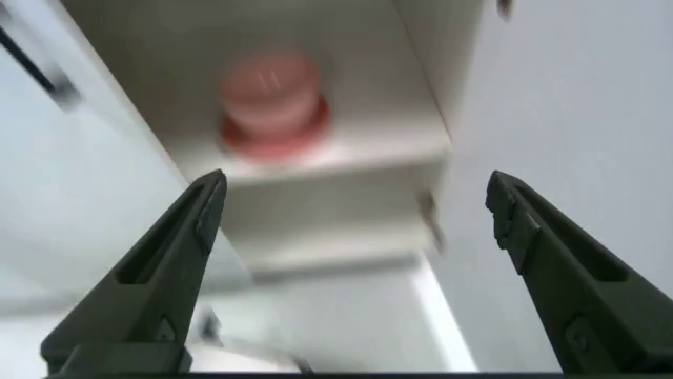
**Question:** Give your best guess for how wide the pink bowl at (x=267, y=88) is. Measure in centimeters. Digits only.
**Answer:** 13.6

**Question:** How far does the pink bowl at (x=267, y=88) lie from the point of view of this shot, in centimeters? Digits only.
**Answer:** 51.3

